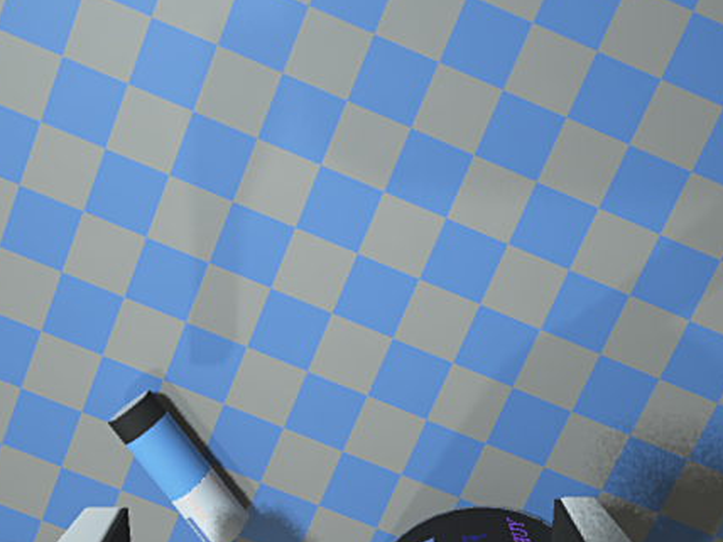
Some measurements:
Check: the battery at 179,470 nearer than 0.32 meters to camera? Yep.
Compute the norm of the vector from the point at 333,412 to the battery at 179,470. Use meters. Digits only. 0.047
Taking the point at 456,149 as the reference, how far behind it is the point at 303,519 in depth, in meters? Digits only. 0.025
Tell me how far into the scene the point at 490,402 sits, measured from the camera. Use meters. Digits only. 0.180
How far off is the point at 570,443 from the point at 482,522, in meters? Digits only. 0.037
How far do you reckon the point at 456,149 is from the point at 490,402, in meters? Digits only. 0.078
